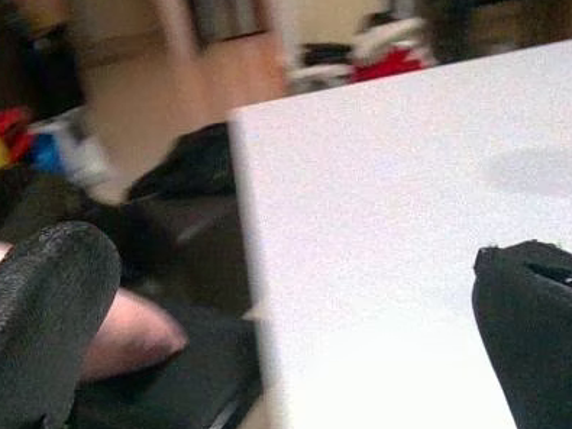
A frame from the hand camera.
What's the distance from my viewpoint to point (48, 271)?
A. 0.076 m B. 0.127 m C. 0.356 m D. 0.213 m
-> A.
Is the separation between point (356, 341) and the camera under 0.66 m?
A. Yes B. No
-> A.
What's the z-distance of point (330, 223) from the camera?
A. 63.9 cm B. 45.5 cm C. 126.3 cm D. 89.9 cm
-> B.
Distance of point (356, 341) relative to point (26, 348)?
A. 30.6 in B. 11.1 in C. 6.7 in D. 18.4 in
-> B.
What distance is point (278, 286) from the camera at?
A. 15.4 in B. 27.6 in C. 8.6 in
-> A.
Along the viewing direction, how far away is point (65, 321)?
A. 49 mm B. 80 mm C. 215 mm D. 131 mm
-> B.
